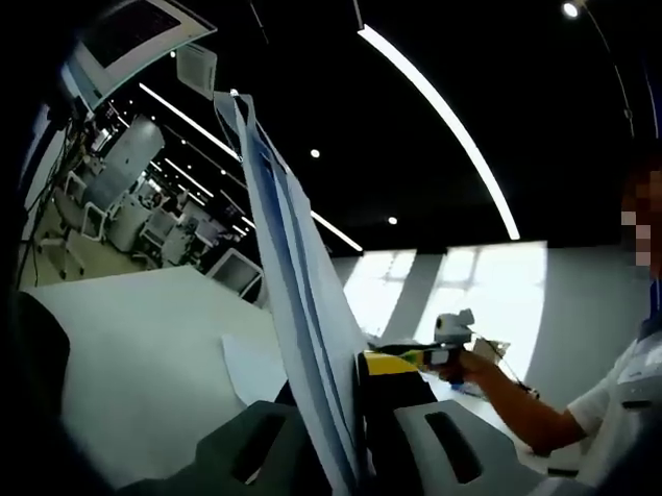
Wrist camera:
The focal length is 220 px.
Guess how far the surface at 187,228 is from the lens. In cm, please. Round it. 328 centimeters
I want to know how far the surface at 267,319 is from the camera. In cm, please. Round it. 85 centimeters
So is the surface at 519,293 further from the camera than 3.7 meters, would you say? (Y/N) N
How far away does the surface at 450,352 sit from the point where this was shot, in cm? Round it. 33 centimeters
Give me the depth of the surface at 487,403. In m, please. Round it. 0.67 meters
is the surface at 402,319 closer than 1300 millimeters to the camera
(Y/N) N
